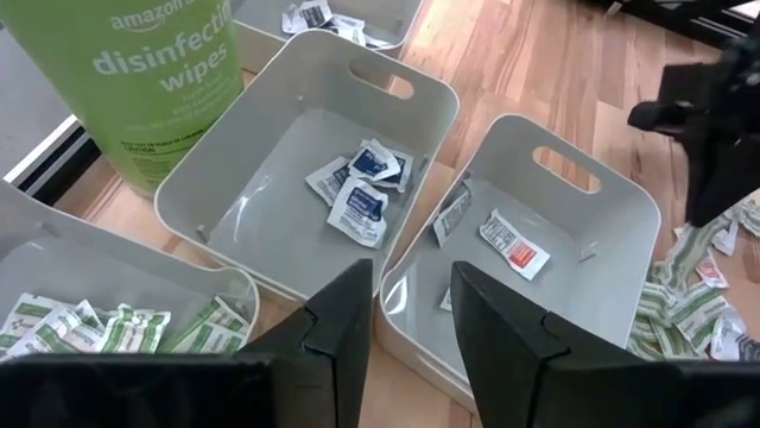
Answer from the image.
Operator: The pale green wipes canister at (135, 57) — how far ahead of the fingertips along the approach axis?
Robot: 99mm.
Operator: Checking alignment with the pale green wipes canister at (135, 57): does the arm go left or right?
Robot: Left.
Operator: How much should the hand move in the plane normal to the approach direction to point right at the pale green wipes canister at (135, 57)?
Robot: 128mm to the left / 65mm up.
